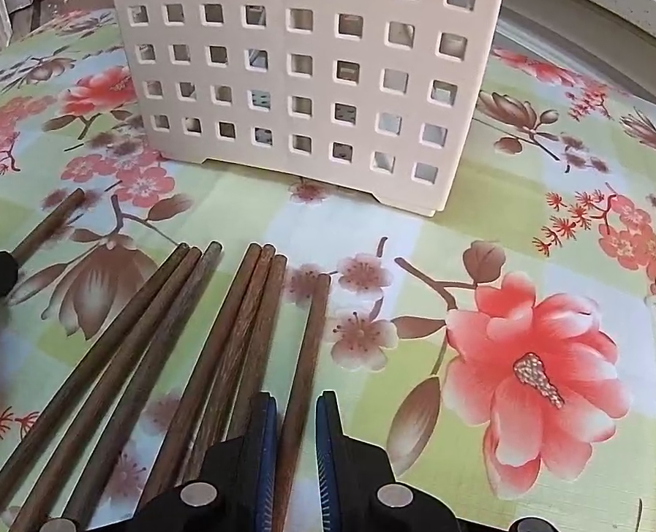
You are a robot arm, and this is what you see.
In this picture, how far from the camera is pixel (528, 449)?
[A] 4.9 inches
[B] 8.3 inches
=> [A]
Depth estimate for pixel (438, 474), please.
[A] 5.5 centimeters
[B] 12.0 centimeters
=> [B]
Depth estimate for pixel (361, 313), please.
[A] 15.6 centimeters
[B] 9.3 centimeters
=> [A]
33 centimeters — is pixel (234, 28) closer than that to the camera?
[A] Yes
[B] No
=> [A]
